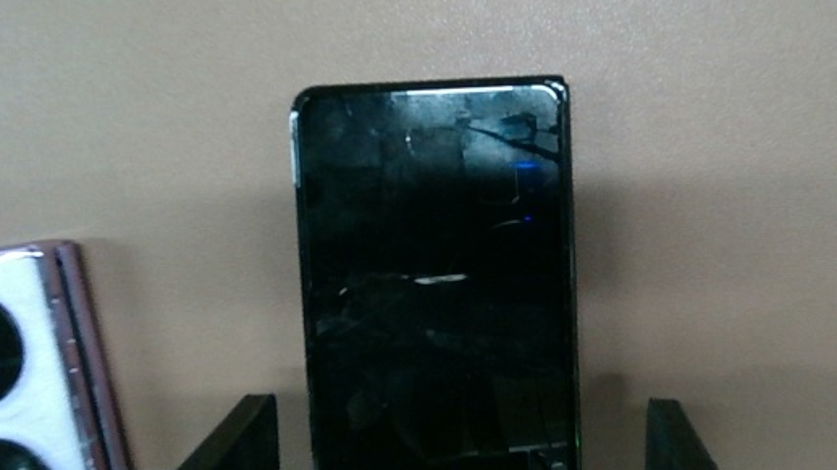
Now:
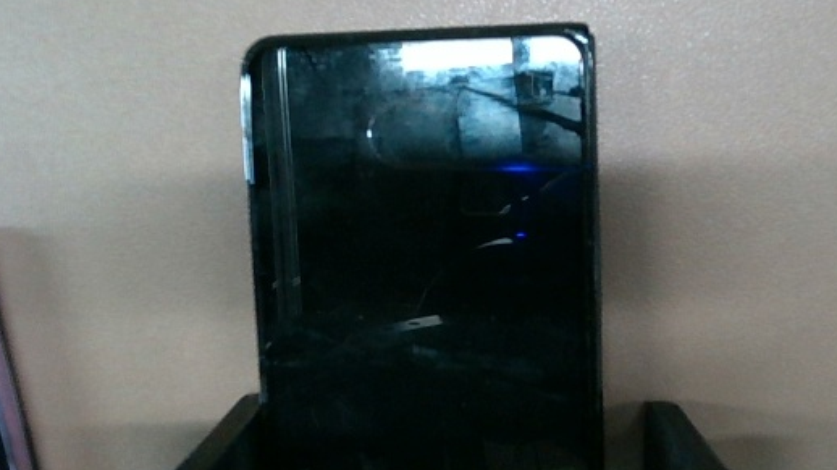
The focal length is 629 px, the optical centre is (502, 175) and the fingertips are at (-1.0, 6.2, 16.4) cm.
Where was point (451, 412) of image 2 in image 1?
[459, 380]
